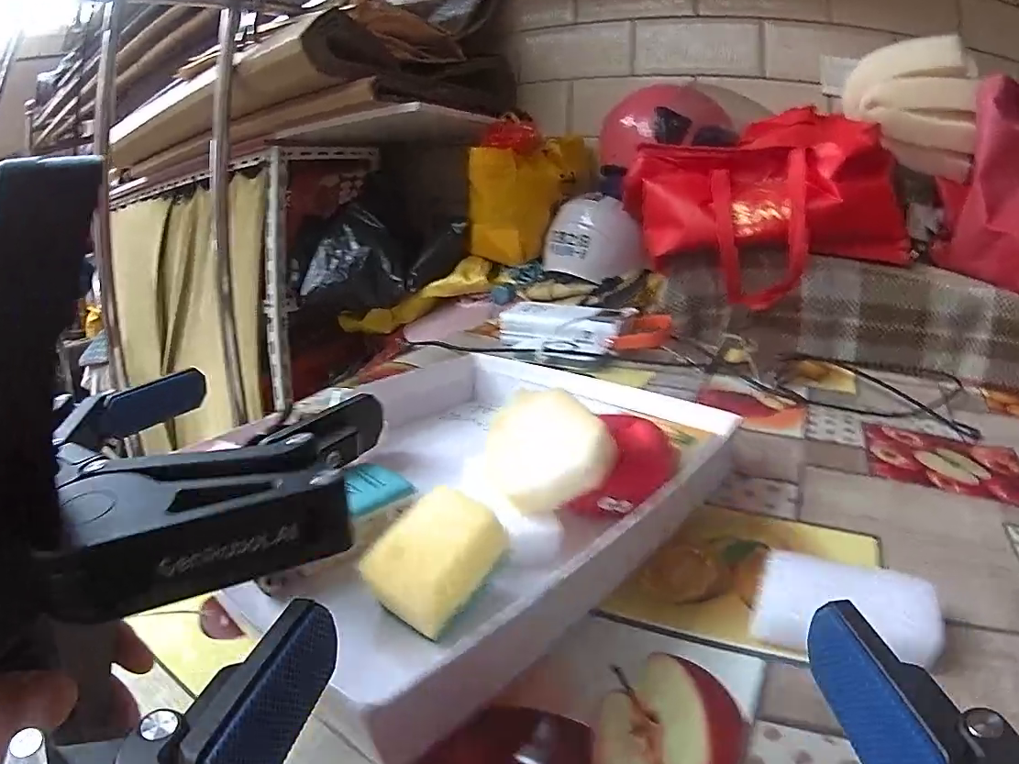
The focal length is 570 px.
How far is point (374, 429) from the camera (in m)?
0.18
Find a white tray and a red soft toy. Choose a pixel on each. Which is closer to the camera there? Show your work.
White tray: pixel (397, 692), depth ≈ 15.1 cm
Red soft toy: pixel (642, 469), depth ≈ 30.2 cm
Compare the depths: 15.1 < 30.2
Answer: white tray
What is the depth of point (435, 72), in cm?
90.4
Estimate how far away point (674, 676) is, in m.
0.21
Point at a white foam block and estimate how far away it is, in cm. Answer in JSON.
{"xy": [795, 585], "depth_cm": 23.4}
